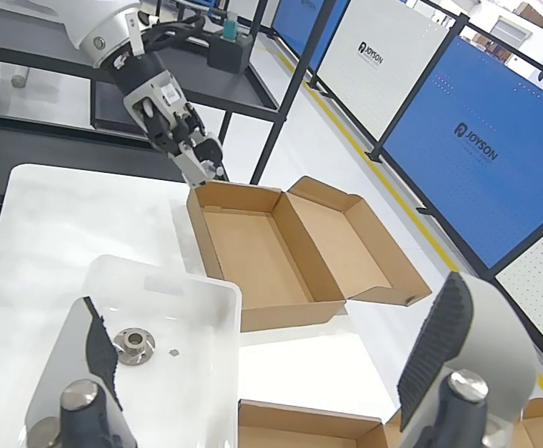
Along the camera's viewing axis, the spot at (364,156) is 244 cm out.
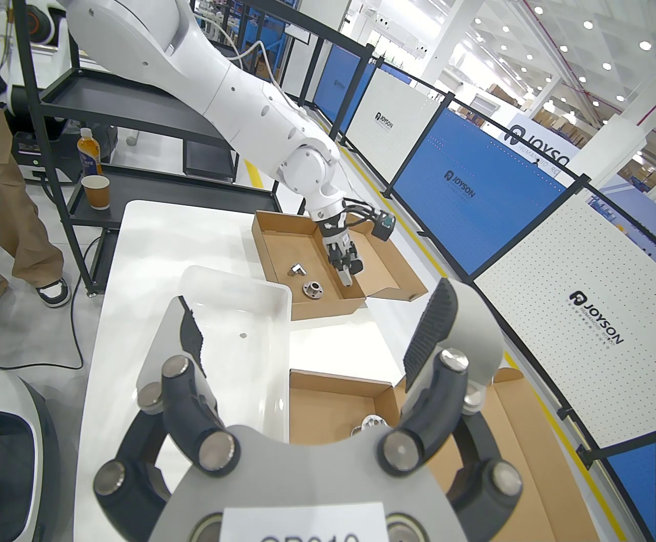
Along the camera's viewing axis, the spot at (72,135) is 129 cm out.
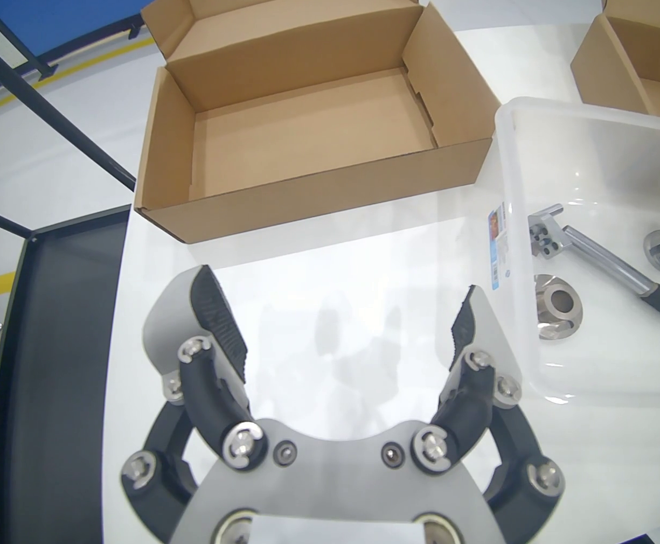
Along the camera's viewing axis, the spot at (552,20) is 111 cm out.
